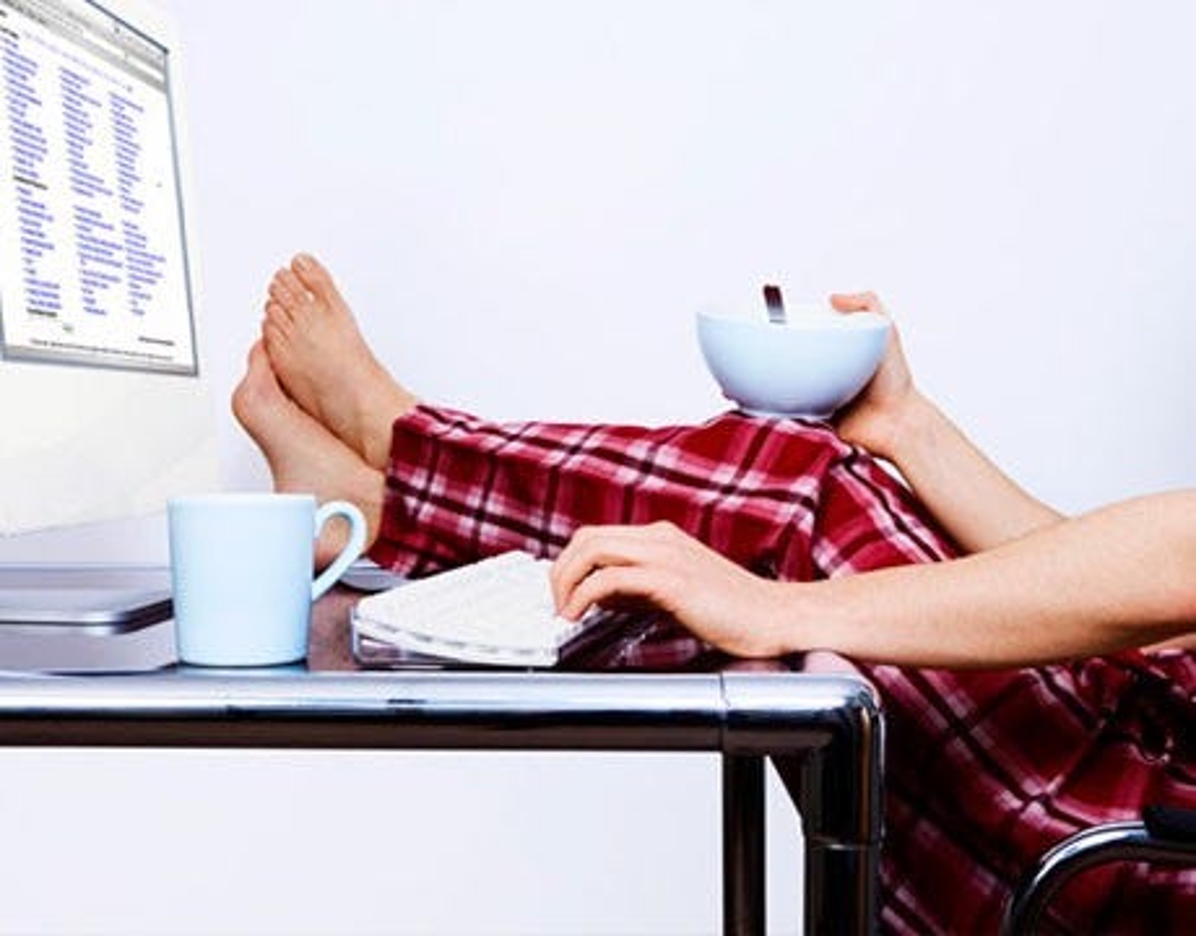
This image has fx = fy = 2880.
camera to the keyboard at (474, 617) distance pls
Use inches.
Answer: Approx. 67.3 in
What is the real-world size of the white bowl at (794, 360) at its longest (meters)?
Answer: Approx. 0.139 m
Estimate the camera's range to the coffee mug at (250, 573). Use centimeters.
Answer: Approx. 167.2 cm
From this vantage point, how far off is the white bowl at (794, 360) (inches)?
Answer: Approx. 88.2 in
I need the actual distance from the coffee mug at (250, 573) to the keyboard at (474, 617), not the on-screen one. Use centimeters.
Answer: Approx. 13.7 cm
